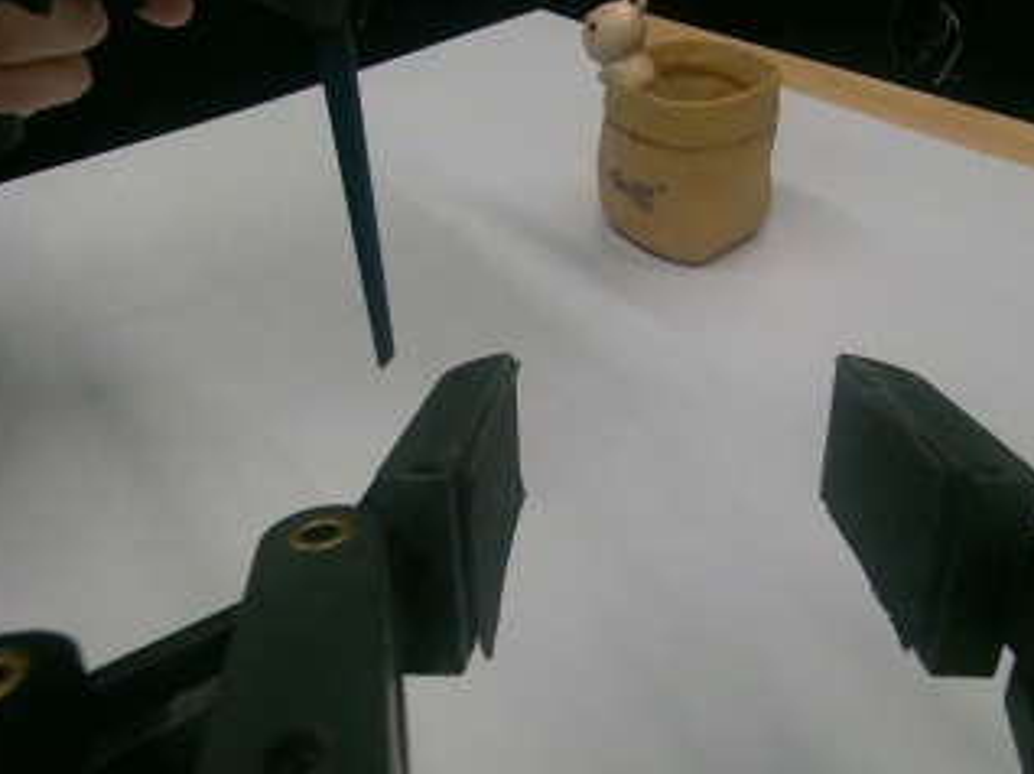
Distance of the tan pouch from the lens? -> 28.2 centimeters
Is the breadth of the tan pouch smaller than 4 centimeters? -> nope
